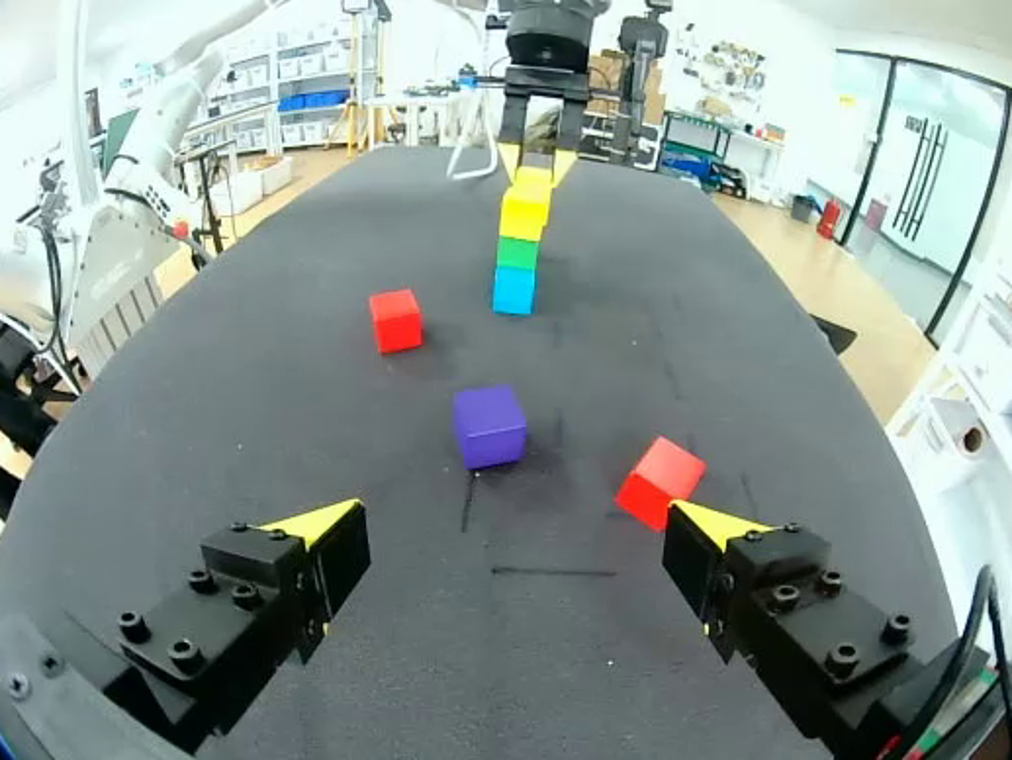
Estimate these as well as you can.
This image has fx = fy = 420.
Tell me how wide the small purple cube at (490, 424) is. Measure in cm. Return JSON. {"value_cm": 3.4}
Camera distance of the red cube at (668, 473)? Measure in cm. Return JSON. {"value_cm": 18.3}
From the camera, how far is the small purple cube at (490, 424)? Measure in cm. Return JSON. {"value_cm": 19.7}
